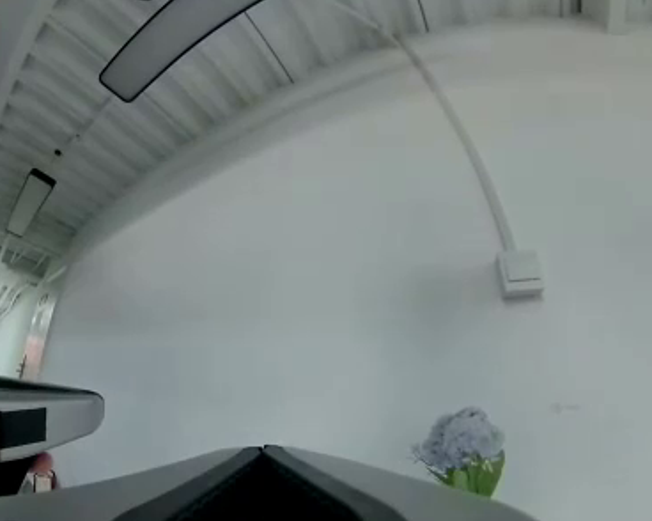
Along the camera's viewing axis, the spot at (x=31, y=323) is 195.9 cm out.
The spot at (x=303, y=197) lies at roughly 87.3 cm from the camera.
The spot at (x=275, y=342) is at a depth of 66.3 cm.
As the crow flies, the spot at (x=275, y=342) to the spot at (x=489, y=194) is 64.9 cm.
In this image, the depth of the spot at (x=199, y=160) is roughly 134.9 cm.
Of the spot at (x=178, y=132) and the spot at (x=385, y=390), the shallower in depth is the spot at (x=385, y=390).
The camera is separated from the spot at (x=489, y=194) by 63.8 cm.
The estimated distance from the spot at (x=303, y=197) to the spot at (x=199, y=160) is 84.4 cm.
